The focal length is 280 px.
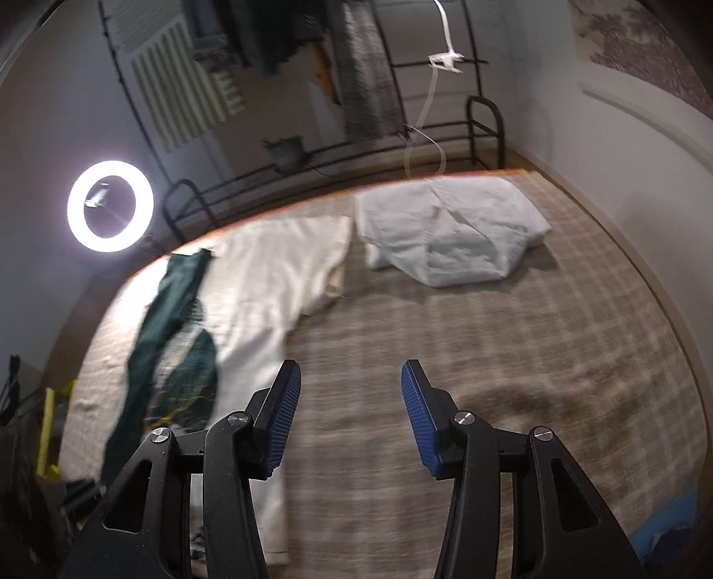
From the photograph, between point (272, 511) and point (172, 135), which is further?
point (172, 135)

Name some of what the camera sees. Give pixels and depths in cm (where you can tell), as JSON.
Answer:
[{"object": "bright ring light", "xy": [111, 205]}, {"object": "black metal rack", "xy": [356, 151]}, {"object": "white pillow", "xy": [449, 232], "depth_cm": 32.0}, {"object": "plaid bedcover", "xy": [512, 348], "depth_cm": 23.0}]

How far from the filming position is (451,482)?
0.167 meters

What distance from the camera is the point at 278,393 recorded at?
90 mm

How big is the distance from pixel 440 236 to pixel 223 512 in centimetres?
33.6

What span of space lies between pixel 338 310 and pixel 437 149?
133.2 cm

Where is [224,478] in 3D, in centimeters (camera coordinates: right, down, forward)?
(-3.1, 4.4, 5.0)

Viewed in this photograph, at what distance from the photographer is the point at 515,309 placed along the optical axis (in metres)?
0.257

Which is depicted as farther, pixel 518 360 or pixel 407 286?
pixel 407 286

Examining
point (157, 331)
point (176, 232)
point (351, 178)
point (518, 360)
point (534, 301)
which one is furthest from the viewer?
point (351, 178)

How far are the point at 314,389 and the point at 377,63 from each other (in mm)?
909

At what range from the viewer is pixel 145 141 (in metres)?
0.907

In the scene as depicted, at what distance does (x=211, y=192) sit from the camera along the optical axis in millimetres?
1292

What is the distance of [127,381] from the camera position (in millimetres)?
334

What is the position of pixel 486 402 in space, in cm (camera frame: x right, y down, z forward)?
(11.8, 9.2, 20.2)

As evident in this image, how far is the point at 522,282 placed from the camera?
0.277 m

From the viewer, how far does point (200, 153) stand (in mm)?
1299

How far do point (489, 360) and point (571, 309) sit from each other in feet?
0.414
